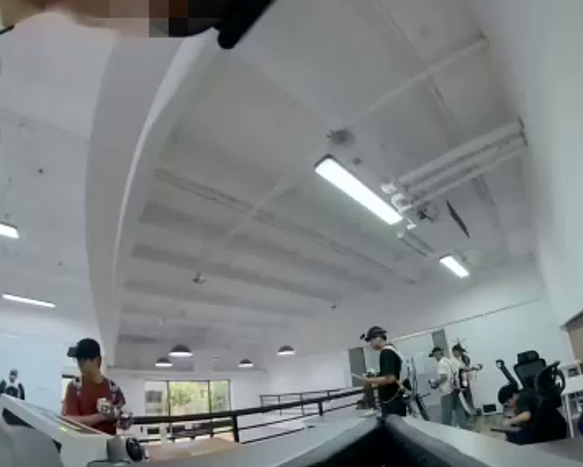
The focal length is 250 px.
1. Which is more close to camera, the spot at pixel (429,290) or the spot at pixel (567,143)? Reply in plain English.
The closer one is the spot at pixel (567,143).
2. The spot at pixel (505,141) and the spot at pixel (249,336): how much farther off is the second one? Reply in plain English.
Around 4.96 m, I think.
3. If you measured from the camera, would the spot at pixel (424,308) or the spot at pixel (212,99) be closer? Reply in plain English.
The spot at pixel (212,99), it seems.
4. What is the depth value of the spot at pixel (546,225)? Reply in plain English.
I'd estimate 1.81 m.
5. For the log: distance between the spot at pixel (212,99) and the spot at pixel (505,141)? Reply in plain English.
Looks like 2.61 m.
